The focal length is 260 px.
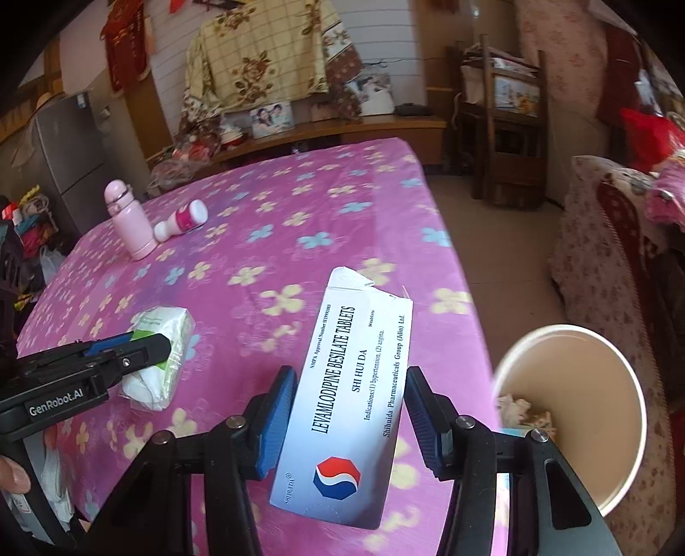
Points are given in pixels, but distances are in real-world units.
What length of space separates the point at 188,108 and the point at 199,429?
1.718 m

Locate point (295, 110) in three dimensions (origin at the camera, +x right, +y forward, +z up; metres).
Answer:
(-0.317, 1.274, 1.172)

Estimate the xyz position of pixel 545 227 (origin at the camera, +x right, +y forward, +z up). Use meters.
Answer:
(0.965, 0.978, 0.363)

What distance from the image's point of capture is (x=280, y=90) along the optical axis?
1.114m

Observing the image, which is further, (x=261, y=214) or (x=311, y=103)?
(x=311, y=103)

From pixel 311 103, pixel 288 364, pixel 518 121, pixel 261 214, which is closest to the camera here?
pixel 288 364

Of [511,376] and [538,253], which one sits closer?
[511,376]

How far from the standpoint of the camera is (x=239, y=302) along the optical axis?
0.851 ft

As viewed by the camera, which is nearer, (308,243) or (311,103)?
(308,243)

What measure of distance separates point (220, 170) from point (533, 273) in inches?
64.06

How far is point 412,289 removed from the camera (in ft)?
0.776

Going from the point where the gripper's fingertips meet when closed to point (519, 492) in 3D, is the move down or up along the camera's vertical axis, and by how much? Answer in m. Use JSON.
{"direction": "down", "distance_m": 0.021}

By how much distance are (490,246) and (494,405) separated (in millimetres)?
959

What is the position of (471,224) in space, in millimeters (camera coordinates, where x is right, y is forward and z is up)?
(558, 1052, 348)

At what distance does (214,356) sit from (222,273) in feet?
0.410

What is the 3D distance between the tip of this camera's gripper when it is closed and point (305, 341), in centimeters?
9.2

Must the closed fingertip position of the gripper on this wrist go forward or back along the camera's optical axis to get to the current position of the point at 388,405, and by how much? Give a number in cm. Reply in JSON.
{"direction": "back", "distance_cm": 3.1}

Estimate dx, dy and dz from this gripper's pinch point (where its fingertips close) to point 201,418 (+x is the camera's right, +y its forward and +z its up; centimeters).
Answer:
(-11.8, 4.4, -5.8)

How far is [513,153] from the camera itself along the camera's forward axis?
1008 mm

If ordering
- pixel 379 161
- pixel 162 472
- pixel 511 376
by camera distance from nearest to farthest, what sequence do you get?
pixel 162 472 → pixel 511 376 → pixel 379 161

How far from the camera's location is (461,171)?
4.607 ft

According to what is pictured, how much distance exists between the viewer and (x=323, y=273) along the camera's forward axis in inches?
10.56

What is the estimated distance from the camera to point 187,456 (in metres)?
0.060

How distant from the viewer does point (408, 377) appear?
10.5 centimetres

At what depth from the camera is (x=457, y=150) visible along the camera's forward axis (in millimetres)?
1320

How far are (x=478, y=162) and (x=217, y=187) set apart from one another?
3.872 feet
